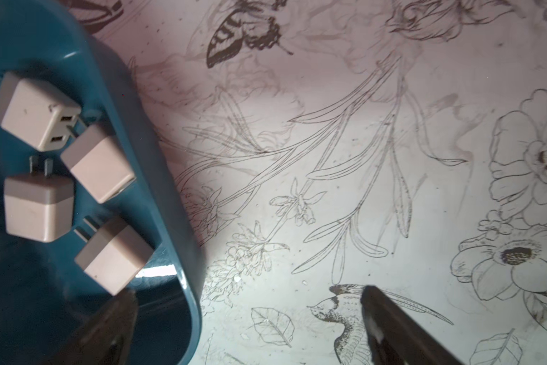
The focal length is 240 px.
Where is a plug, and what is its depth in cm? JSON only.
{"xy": [33, 110], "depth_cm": 17.8}
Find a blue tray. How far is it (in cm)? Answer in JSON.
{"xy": [21, 295], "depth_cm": 20.4}
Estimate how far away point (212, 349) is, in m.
0.234
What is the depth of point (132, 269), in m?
0.195
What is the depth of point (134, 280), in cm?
22.8
